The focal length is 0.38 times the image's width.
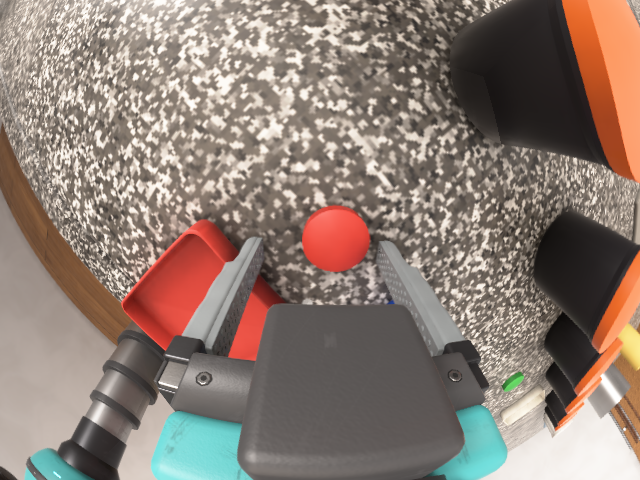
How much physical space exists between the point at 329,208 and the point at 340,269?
1.65 inches

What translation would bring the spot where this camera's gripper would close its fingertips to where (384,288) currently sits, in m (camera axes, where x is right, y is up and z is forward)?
(0.050, -0.031, 0.014)

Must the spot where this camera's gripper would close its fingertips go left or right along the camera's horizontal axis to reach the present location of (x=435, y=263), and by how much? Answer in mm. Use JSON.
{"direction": "right", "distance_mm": 90}

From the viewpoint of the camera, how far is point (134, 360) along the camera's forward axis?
1.129 feet

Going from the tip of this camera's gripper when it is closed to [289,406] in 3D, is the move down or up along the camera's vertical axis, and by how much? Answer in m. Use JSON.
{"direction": "down", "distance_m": 0.016}

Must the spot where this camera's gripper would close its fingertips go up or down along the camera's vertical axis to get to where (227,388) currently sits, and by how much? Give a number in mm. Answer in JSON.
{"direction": "down", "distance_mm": 30}

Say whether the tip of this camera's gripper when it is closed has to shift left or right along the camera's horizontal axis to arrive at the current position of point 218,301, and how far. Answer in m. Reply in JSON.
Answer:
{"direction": "left", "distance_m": 0.044}

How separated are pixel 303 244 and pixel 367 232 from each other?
0.042 m

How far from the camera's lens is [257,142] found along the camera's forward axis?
0.139 meters

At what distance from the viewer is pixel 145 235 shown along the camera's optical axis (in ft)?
0.528

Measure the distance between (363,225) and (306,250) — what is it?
0.131ft

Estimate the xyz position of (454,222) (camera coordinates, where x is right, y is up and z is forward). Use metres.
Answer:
(0.101, 0.013, 0.162)

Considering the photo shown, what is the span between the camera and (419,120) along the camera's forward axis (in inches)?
5.26

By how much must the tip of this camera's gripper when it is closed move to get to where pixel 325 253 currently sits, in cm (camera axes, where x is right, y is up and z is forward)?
(0.3, -0.2, -1.5)

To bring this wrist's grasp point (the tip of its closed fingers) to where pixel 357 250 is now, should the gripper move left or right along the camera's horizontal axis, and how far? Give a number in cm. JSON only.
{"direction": "right", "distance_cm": 2.4}

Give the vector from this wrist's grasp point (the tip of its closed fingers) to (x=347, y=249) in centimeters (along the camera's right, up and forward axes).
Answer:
(1.7, 0.1, -1.6)

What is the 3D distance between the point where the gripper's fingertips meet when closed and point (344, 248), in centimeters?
2.2

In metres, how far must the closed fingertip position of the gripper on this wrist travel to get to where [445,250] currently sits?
0.097

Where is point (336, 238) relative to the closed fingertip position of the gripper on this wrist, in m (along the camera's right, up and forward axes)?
(0.010, 0.008, -0.019)

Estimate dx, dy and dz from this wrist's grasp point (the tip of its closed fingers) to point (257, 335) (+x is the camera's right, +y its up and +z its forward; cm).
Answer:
(-5.6, -7.8, 3.0)
